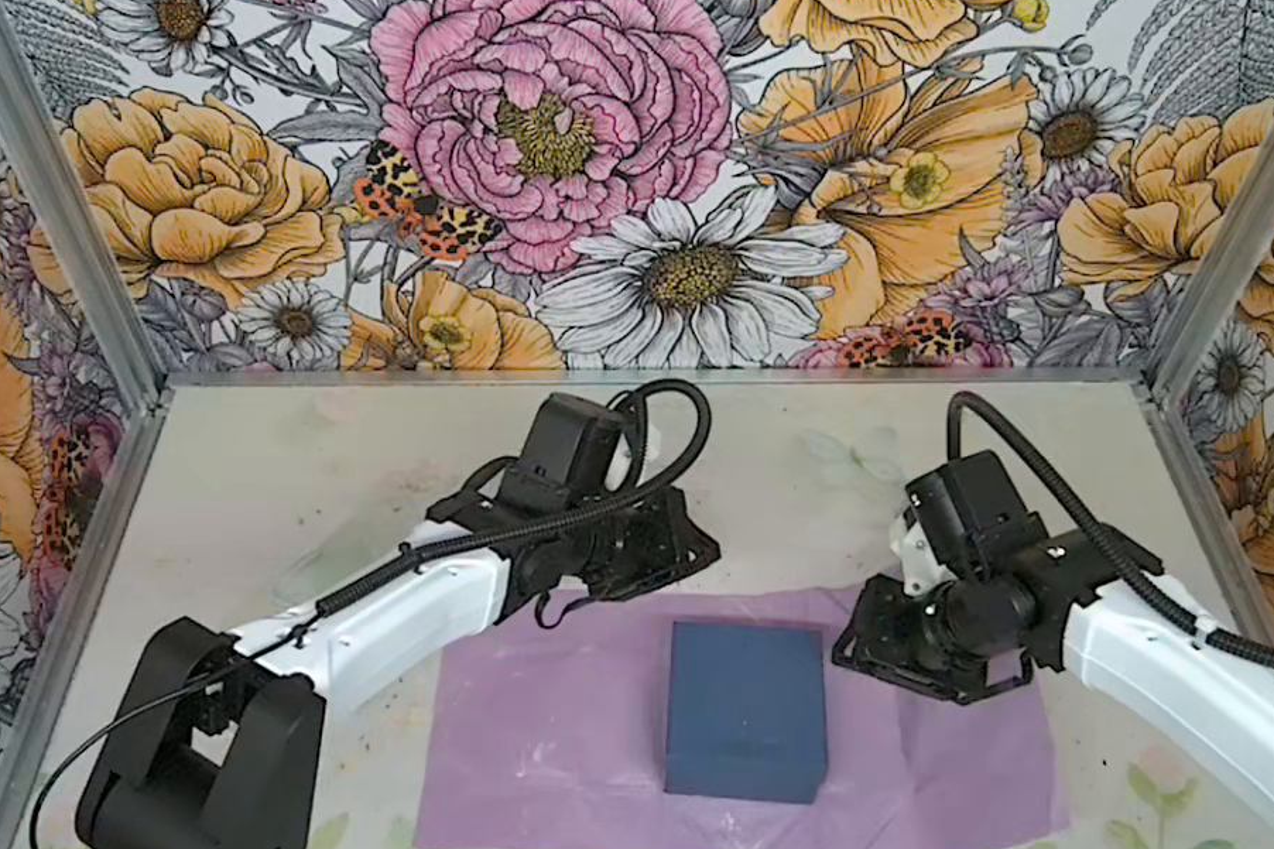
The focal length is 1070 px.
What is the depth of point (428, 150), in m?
1.066
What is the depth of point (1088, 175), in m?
1.095
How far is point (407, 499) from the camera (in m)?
1.138
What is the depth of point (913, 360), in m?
1.289
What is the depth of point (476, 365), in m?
1.292
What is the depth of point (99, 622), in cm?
104.0
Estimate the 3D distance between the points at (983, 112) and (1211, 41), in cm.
20.4
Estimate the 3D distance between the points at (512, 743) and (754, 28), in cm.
68.1
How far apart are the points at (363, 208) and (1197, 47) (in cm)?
81.7
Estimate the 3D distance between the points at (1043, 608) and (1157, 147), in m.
0.677
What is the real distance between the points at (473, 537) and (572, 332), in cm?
62.2
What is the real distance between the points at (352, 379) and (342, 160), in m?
0.301
